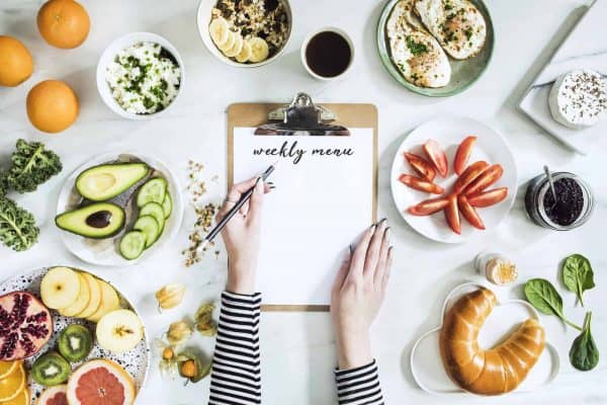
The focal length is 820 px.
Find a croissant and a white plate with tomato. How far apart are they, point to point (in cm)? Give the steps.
Croissant: pixel (482, 359), depth ≈ 124.1 cm
White plate with tomato: pixel (453, 179), depth ≈ 125.4 cm
Difference in the image plane ≈ 27.5 cm
Depth difference = 125.4 - 124.1 = 1.3 cm
Total distance = sqrt(difference in the image plane^2 + depth difference^2) = sqrt(27.5^2 + 1.3^2) = 27.5 cm
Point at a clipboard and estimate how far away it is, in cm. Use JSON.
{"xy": [302, 128], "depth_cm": 123.2}
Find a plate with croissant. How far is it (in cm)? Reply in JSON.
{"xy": [484, 347], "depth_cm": 127.8}
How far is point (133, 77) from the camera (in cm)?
120.9
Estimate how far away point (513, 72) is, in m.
1.259
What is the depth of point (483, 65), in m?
1.240
